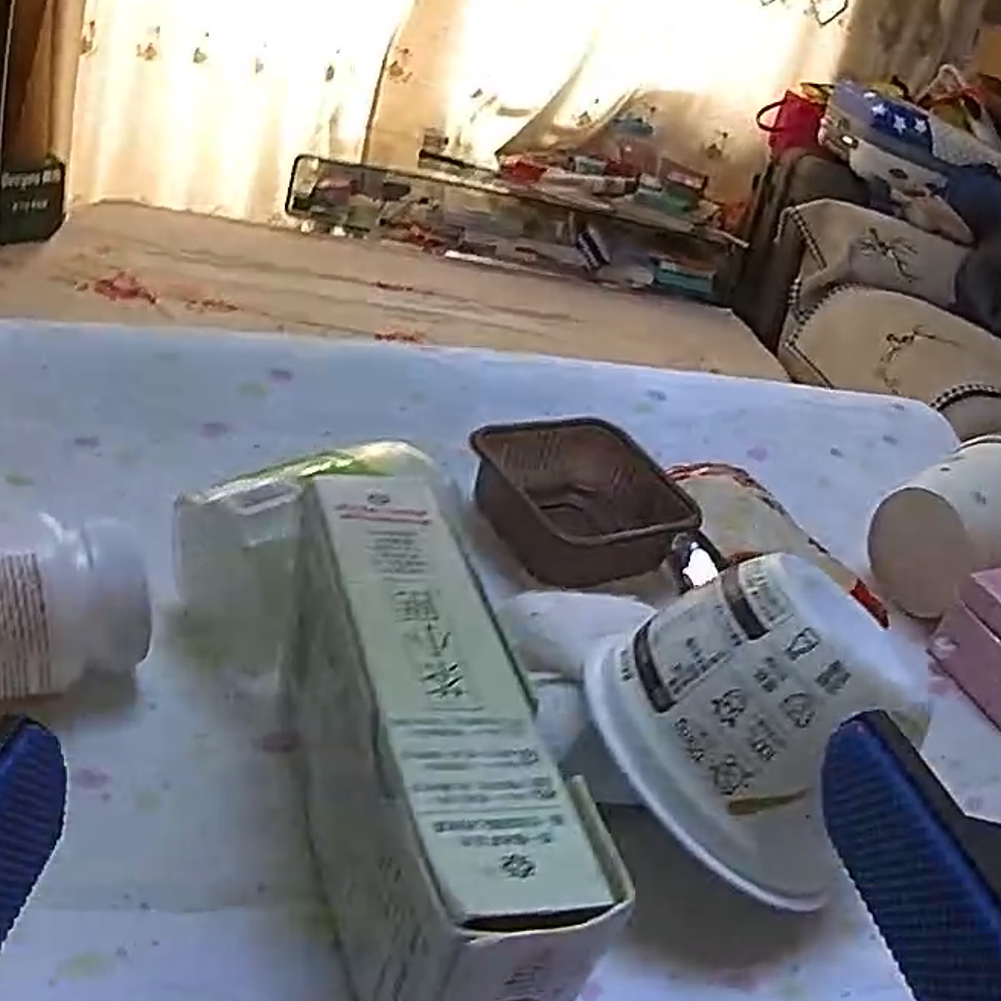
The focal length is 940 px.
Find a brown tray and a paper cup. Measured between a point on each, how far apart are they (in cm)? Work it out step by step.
Brown tray: pixel (587, 498), depth ≈ 34.1 cm
Paper cup: pixel (975, 521), depth ≈ 33.1 cm
Offset across the image ≈ 16.2 cm
Depth offset = 34.1 − 33.1 = 1.0 cm
Straight-line distance = √(offset across the image² + depth offset²) = √(16.2² + 1.0²) = 16.2 cm
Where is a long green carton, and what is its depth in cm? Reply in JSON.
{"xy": [442, 780], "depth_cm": 15.7}
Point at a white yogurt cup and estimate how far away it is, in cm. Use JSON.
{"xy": [732, 704], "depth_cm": 20.6}
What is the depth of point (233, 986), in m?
0.17
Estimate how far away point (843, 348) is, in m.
1.87
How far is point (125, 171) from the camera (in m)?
2.61
